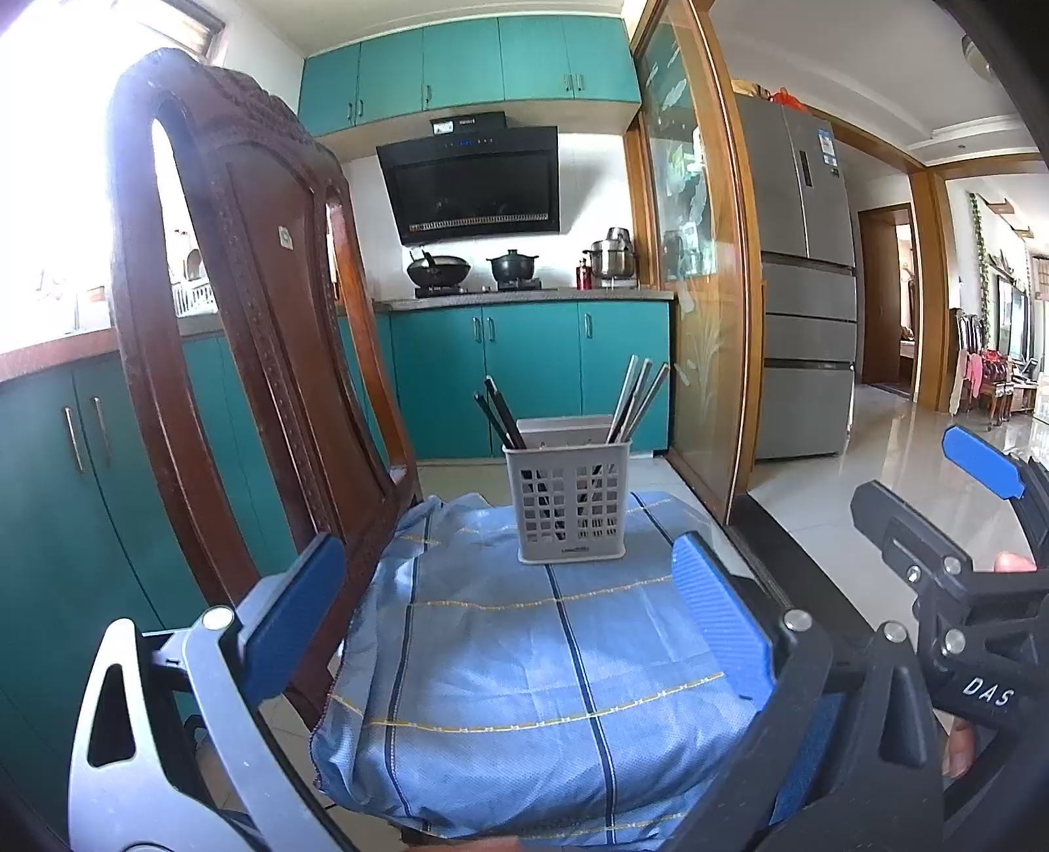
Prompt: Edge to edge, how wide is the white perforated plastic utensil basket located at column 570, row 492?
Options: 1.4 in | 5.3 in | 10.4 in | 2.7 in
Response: 5.3 in

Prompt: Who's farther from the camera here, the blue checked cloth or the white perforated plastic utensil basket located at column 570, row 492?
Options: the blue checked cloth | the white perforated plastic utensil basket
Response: the white perforated plastic utensil basket

